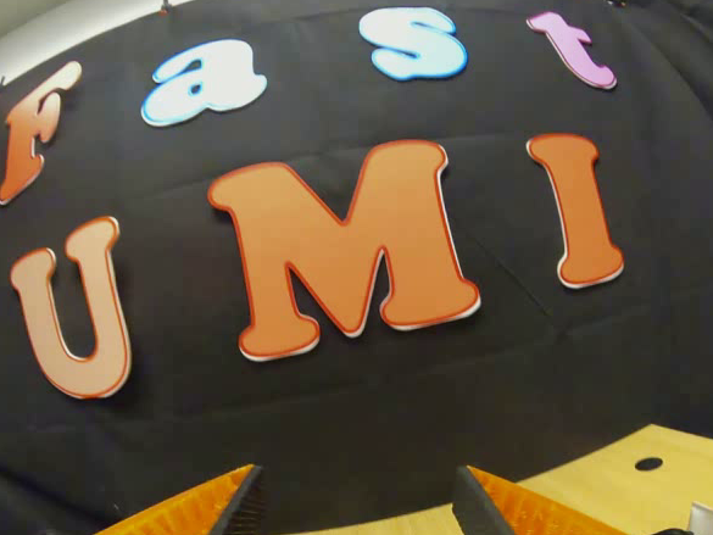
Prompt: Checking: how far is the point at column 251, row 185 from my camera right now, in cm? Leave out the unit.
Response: 57

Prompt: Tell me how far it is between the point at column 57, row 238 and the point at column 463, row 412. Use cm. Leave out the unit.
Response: 79

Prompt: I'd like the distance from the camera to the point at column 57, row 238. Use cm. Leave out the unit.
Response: 55

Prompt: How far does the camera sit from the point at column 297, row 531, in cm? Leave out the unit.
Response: 55

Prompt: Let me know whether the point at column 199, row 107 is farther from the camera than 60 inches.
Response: Nope

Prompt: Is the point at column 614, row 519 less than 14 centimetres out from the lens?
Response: Nope

